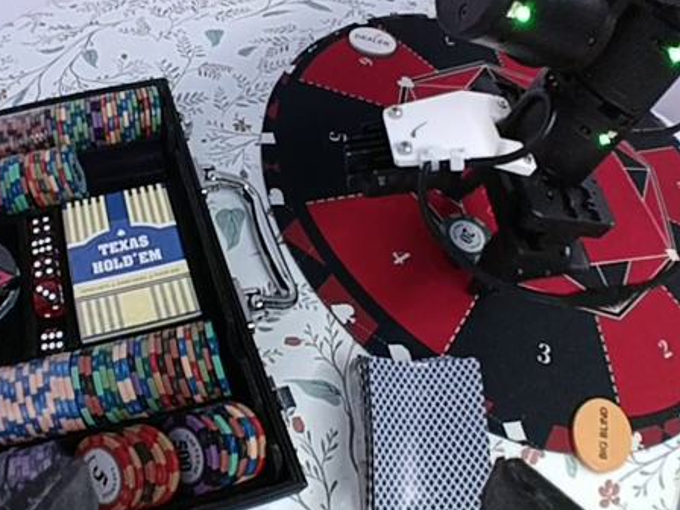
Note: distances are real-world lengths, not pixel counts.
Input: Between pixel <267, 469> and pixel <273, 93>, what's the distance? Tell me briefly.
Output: The Euclidean distance from pixel <267, 469> to pixel <273, 93> measures 30cm.
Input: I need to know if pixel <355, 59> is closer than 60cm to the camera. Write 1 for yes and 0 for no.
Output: 1
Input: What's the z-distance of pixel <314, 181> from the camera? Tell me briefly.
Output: The range from the camera to pixel <314, 181> is 36cm.
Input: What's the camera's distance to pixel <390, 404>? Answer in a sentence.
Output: As far as I can tell, pixel <390, 404> is 25cm from the camera.
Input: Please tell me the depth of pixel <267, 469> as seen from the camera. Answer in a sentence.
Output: The distance from the camera to pixel <267, 469> comes out to 22cm.
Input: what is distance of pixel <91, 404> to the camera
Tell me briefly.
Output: The picture puts pixel <91, 404> at a depth of 21cm.
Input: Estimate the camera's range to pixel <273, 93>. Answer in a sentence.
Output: The distance from the camera to pixel <273, 93> comes out to 41cm.
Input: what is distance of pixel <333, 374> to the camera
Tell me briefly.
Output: Pixel <333, 374> has a depth from the camera of 28cm.
